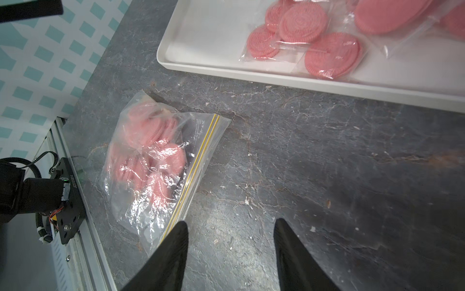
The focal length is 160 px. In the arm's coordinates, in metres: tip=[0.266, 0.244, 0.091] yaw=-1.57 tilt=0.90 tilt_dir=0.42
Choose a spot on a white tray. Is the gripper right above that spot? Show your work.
White tray: pixel (420, 78)
Going straight down, the gripper lands at: (266, 220)
Gap right in the image: about 0.136 m
Gap up in the image: about 0.105 m
Image right, in the arm's axes = (cos(yaw), sin(yaw)) = (cos(-1.57), sin(-1.57)) = (0.001, -1.000)
Image up, in the arm's axes = (-sin(yaw), cos(yaw)) = (1.000, 0.001)
Move = gap right * image right + gap up * image up = 0.136 * (0.001, -1.000) + 0.105 * (1.000, 0.001) = (0.105, -0.136) m
New position = tip + move = (0.266, 0.244) + (0.105, -0.136) = (0.371, 0.108) m
Length of the move = sqrt(0.105^2 + (-0.136)^2) = 0.172 m
Lined up (within 0.02 m)? 0.172 >= 0.02, so no
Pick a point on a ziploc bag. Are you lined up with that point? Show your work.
Ziploc bag: pixel (163, 142)
Going straight down, the gripper lands at: (266, 220)
Gap right in the image: about -0.120 m
Gap up in the image: about 0.083 m
Image right, in the arm's axes = (cos(yaw), sin(yaw)) = (cos(-1.57), sin(-1.57)) = (0.001, -1.000)
Image up, in the arm's axes = (-sin(yaw), cos(yaw)) = (1.000, 0.001)
Move = gap right * image right + gap up * image up = -0.120 * (0.001, -1.000) + 0.083 * (1.000, 0.001) = (0.083, 0.120) m
New position = tip + move = (0.266, 0.244) + (0.083, 0.120) = (0.349, 0.364) m
Length of the move = sqrt(0.083^2 + 0.120^2) = 0.146 m
Lined up (within 0.02 m)? 0.146 >= 0.02, so no
